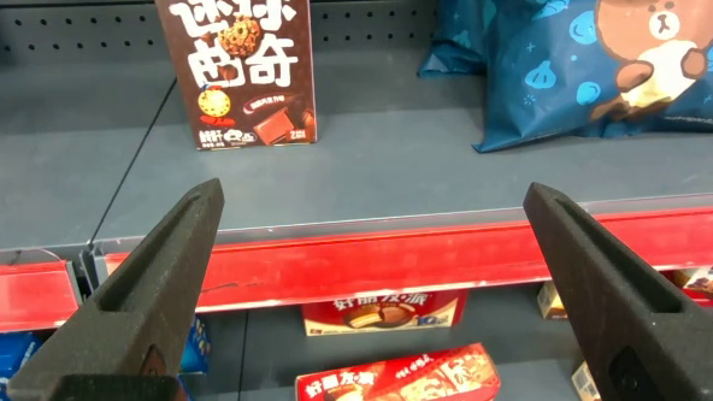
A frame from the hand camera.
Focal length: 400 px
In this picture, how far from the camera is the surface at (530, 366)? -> 619 millimeters
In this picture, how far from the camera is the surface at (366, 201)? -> 256 millimeters
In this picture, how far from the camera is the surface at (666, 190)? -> 261 millimeters
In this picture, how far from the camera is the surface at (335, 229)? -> 242 millimeters
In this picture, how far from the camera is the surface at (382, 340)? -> 649 millimeters
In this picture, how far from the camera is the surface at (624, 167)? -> 282 millimeters
